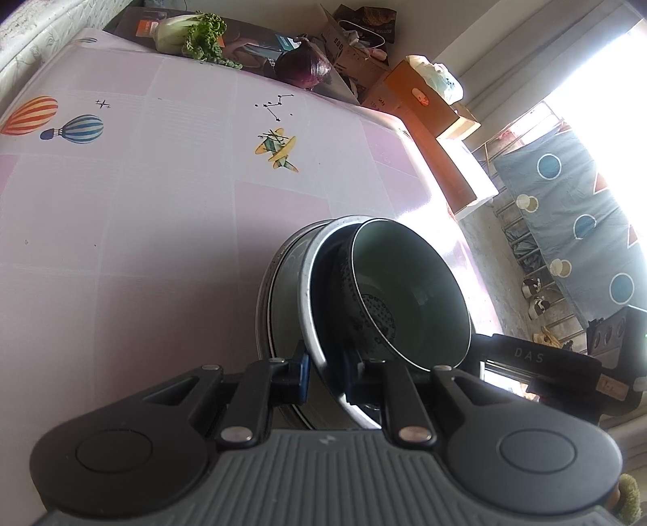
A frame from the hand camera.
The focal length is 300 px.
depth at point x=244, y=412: 7 centimeters
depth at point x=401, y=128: 54 centimeters
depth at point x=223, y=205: 23 centimeters
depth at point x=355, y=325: 15 centimeters
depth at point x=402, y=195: 39 centimeters
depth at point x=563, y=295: 173 centimeters
